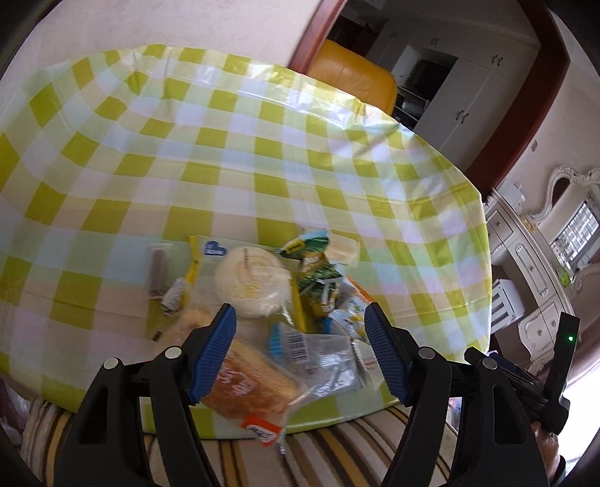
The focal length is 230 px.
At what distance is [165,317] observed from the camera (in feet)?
0.572

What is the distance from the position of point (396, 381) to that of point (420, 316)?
0.283 metres

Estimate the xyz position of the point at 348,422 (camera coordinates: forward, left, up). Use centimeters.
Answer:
(17.8, -4.7, -17.0)

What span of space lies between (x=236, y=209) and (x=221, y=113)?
26.0 cm

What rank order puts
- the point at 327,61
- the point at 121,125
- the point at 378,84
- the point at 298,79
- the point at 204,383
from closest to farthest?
the point at 204,383, the point at 121,125, the point at 298,79, the point at 327,61, the point at 378,84

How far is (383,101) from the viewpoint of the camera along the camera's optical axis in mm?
1243

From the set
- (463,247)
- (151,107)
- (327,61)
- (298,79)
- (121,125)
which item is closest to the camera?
(121,125)

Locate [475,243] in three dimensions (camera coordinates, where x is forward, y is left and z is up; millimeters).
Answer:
(385, -367, 12)

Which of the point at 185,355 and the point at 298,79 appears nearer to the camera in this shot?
the point at 185,355

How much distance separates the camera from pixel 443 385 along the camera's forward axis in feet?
0.176

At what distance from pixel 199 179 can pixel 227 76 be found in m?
0.295

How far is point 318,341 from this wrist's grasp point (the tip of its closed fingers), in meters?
0.063

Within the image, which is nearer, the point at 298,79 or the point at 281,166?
the point at 281,166

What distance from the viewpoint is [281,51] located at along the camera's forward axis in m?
0.514

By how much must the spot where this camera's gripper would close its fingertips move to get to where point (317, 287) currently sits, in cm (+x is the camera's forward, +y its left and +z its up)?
(8.5, -1.6, -0.1)

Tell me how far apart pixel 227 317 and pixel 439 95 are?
2.634m

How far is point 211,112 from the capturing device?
0.388 metres

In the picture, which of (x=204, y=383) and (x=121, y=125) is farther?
(x=121, y=125)

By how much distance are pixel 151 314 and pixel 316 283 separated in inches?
6.21

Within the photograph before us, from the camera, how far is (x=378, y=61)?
2.457m

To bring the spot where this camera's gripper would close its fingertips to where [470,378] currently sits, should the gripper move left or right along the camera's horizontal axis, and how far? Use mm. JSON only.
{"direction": "right", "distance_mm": 62}

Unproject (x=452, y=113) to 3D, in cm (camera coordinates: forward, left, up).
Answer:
(154.0, -141.0, 126.7)

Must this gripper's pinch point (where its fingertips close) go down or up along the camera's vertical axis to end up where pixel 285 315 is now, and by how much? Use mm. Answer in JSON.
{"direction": "down", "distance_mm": 24}

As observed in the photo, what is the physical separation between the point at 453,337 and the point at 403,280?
5.43 inches

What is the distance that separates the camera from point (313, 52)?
1.735 feet

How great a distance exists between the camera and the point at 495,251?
42.66 inches

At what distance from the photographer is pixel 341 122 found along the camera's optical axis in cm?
53.1
